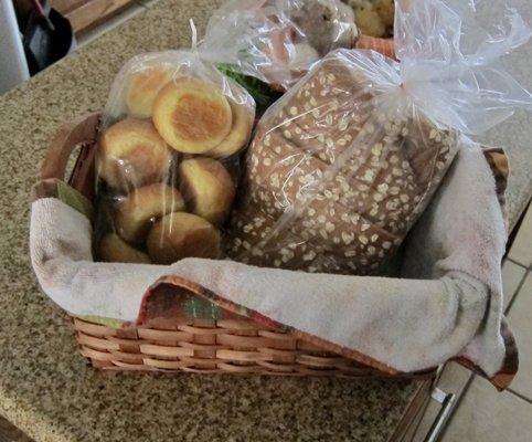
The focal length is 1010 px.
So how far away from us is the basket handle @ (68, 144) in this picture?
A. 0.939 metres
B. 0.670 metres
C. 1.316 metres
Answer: A.
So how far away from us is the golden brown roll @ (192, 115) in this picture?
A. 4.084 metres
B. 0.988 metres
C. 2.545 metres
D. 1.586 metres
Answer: B.
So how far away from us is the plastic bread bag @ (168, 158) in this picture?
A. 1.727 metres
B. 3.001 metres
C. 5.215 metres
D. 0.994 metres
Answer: D.
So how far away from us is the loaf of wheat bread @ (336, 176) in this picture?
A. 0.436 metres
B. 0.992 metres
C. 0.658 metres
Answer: B.
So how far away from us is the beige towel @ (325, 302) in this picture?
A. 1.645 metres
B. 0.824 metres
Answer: B.
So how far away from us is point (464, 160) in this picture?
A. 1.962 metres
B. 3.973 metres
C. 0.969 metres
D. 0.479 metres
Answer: C.
